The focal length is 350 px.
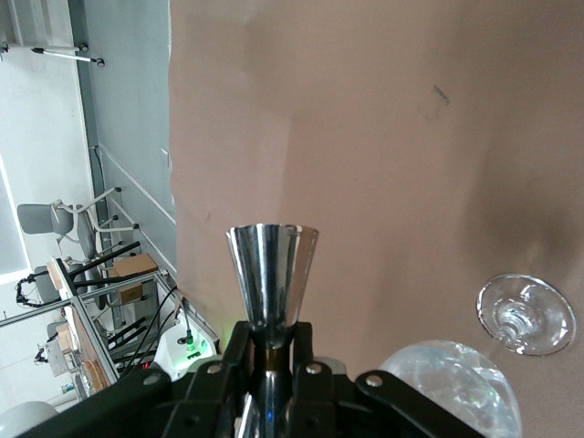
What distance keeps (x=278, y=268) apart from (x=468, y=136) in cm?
22.2

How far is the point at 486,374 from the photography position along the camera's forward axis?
0.195 meters

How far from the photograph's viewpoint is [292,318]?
0.145m

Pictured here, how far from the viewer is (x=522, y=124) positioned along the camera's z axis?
25.3 cm

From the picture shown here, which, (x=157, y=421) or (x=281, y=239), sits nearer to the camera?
(x=157, y=421)

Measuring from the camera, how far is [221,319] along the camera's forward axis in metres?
0.716

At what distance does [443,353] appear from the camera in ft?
0.669

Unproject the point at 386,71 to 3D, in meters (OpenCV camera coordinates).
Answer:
(0.084, -0.139, 0.322)

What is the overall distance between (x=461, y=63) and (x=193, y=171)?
489 mm

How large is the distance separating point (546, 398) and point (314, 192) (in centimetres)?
29.2

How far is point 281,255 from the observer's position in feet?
0.462

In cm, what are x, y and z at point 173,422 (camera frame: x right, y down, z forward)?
(-3.0, 4.9, 8.6)

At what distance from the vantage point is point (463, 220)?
30.1 cm

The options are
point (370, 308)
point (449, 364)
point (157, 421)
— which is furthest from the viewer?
point (370, 308)

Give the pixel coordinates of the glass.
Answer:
(449, 391)

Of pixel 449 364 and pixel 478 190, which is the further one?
pixel 478 190

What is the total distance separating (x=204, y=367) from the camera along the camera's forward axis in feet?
0.394

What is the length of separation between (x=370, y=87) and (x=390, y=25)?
2.12 inches
